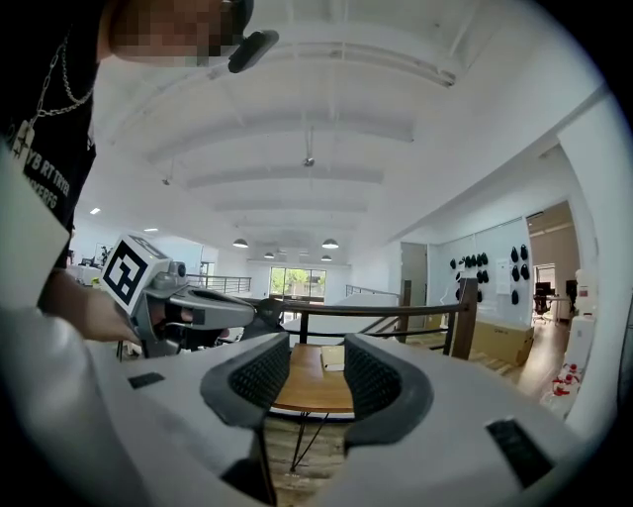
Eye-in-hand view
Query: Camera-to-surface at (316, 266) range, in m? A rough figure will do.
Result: About 6.0m from the camera.
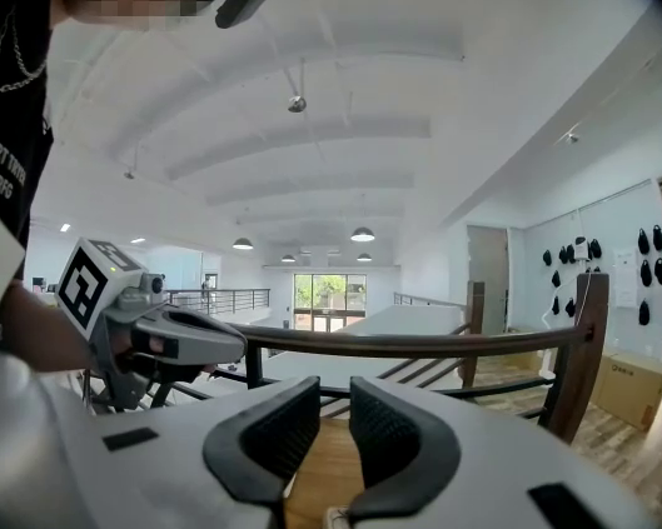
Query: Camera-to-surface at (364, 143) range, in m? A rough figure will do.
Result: About 3.0m from the camera.
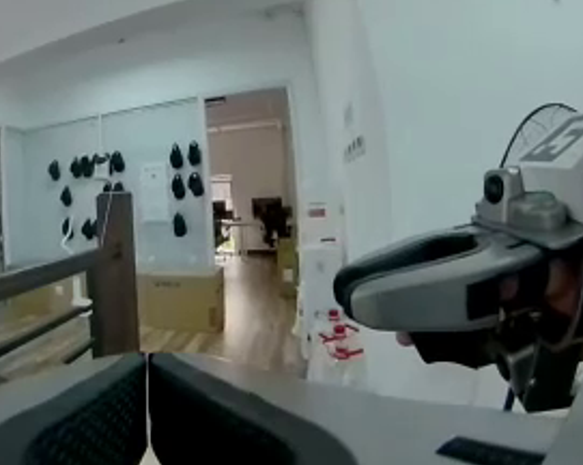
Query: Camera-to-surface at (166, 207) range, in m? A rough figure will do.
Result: About 3.2m from the camera.
